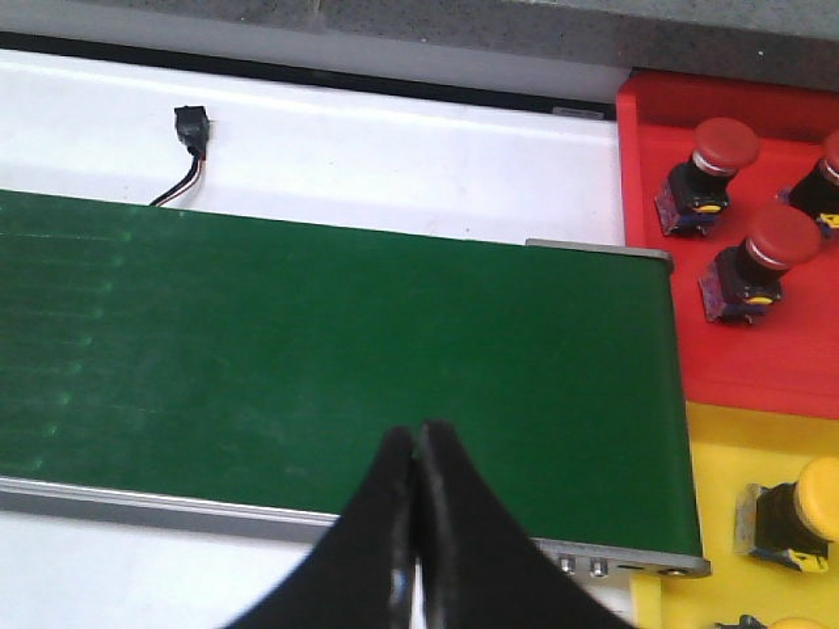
* **the yellow button seen at (817, 490) offset above or below gripper aim (wrist camera):** down by 102 mm
* **left or right from the gripper to the red button seen at (726, 143):** right
* **sideways move to the yellow tray seen at (741, 446):** right by 175 mm
* **the red tray seen at (779, 363) left or right of hand:** right
* **forward reach from the jaw tips to the red tray seen at (779, 363):** 251 mm
